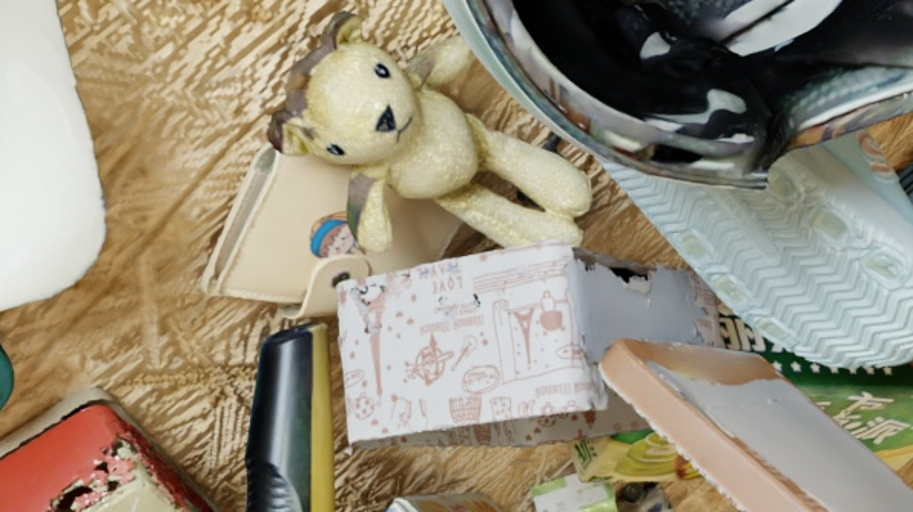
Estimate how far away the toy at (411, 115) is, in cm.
61.9
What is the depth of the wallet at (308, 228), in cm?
65.6
